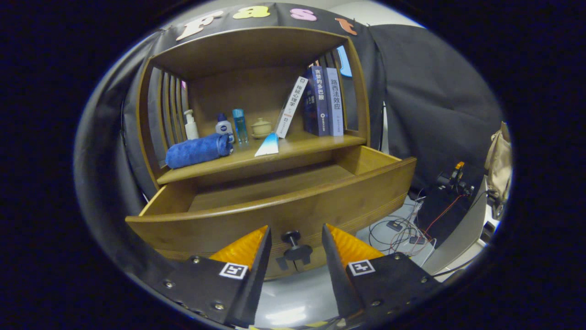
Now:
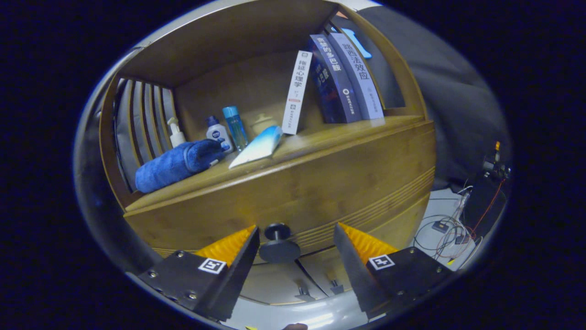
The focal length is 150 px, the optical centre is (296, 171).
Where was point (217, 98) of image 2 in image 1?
[225, 98]
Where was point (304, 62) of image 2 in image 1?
[300, 86]
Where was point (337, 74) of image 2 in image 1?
[320, 102]
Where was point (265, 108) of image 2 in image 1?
[262, 113]
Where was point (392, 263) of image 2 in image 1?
on the gripper
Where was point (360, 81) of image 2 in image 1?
[333, 110]
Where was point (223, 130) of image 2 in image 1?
[229, 126]
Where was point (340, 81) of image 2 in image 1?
[320, 108]
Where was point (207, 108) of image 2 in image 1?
[216, 104]
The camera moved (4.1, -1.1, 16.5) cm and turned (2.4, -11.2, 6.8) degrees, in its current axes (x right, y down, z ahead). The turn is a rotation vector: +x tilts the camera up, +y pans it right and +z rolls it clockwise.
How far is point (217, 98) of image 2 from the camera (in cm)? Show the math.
In image 1: (225, 98)
Lens distortion: too large to triangulate
Estimated depth: about 38.4 cm
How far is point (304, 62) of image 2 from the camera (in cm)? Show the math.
In image 1: (300, 86)
Lens distortion: too large to triangulate
Estimated depth: about 25.5 cm
